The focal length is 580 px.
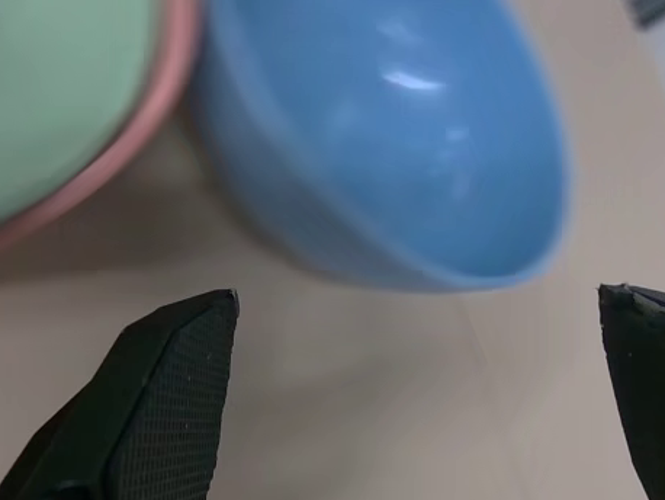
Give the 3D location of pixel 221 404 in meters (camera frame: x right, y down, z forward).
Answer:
(-0.018, 0.025, 0.095)

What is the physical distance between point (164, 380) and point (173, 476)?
12 mm

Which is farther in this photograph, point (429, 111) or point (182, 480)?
point (429, 111)

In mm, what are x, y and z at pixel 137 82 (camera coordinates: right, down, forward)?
(-47, -40, 140)

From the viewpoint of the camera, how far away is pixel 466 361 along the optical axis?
9.43 inches

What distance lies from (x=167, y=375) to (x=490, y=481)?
194mm

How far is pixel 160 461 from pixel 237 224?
121 mm

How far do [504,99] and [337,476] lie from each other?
0.530 feet

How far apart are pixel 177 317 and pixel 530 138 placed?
7.46 inches

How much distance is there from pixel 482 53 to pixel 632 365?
18.3cm

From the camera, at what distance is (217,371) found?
9.4 centimetres

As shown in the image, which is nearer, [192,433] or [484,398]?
[192,433]

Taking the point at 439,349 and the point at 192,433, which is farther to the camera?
the point at 439,349

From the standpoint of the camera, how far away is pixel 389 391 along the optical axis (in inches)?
8.22

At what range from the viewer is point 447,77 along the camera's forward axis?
23.9 cm

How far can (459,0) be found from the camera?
0.23 m

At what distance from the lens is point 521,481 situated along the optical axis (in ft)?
0.78

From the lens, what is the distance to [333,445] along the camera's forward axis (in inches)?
7.34

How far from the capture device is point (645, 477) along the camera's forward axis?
8.5cm

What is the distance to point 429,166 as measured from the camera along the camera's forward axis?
234 mm

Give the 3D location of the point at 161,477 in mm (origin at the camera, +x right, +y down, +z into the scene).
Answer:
(-21, 28, 70)
